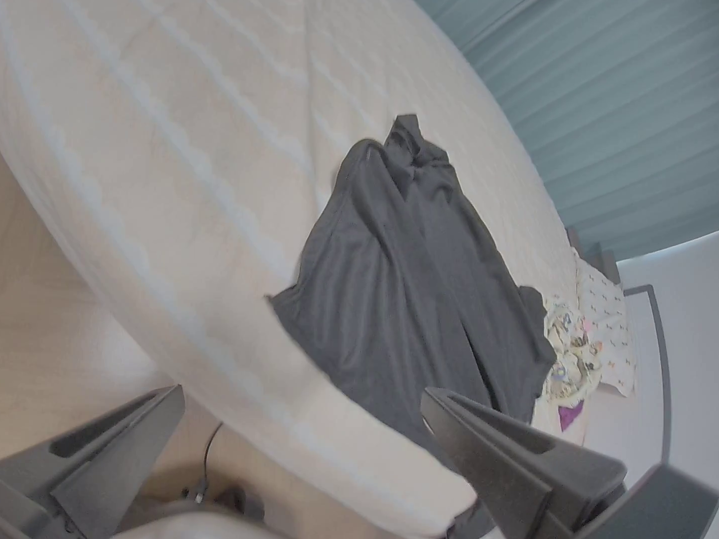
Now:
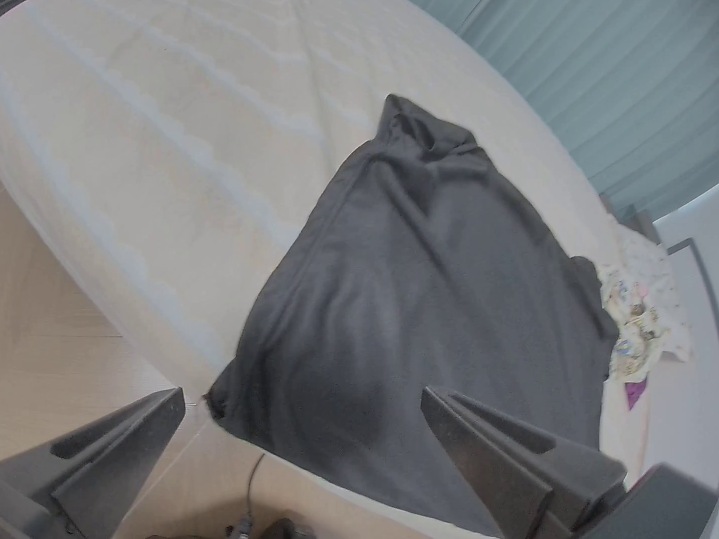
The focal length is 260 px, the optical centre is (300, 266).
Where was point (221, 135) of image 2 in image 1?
[220, 149]
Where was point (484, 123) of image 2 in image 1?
[460, 150]
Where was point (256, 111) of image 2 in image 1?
[253, 127]
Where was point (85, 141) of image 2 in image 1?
[98, 139]
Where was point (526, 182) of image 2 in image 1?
[489, 211]
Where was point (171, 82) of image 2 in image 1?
[180, 87]
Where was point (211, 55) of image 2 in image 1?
[219, 61]
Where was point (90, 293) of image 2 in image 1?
[99, 277]
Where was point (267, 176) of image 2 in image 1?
[254, 193]
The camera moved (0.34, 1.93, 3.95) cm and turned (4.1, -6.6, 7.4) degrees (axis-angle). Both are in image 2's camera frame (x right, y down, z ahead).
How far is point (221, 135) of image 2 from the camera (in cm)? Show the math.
Same point in image 1: (220, 149)
Lens distortion: too large to triangulate
Depth by eye ~ 16.5 cm
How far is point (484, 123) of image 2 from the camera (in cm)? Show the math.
Same point in image 1: (460, 150)
Lens distortion: too large to triangulate
Depth by eye ~ 36.5 cm
